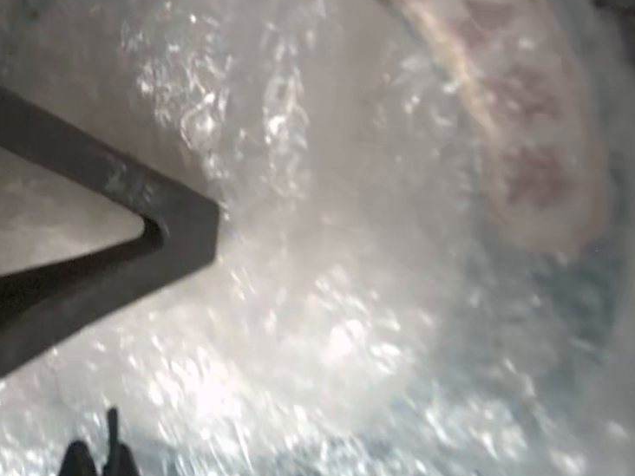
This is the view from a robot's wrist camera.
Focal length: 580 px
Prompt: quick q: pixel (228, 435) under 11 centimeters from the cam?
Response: no

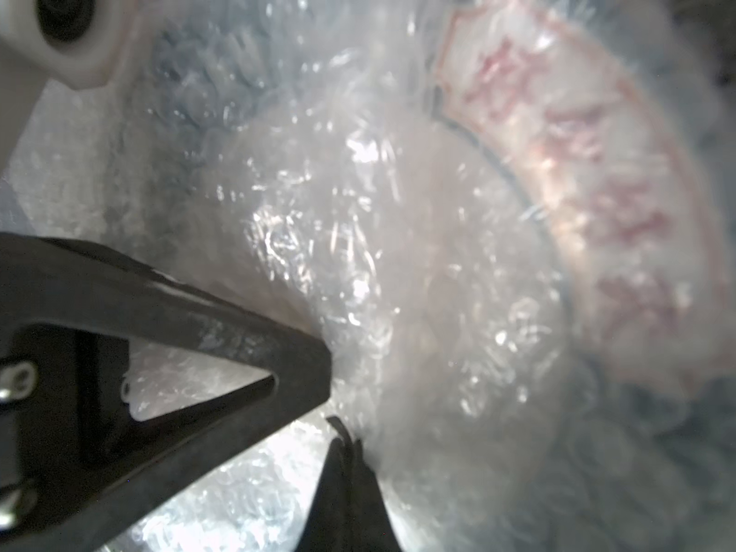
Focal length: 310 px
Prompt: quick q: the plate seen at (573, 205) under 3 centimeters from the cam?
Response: no

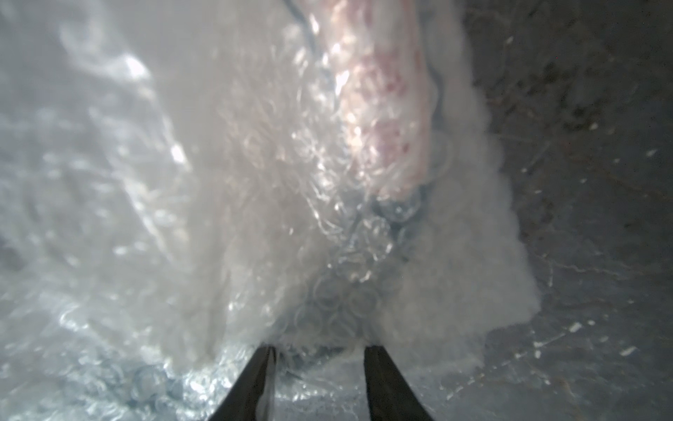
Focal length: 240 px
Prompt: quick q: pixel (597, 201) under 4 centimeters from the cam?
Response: no

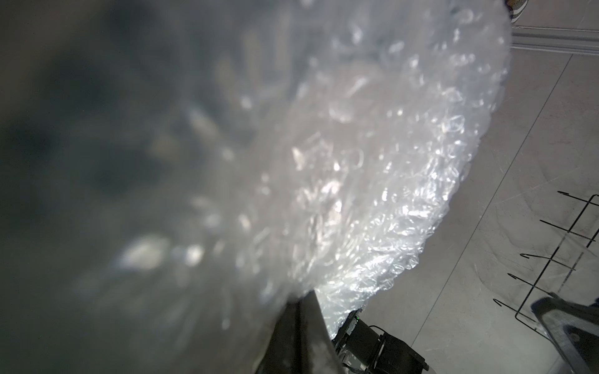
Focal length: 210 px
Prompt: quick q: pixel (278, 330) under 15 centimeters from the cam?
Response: yes

